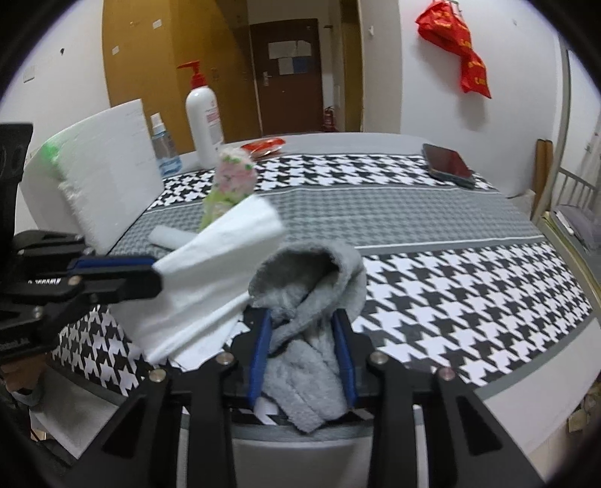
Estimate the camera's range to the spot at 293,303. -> 0.114 meters
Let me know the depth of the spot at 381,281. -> 0.153 meters
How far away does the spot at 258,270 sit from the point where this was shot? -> 0.120 meters
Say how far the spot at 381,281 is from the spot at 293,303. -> 0.072 meters
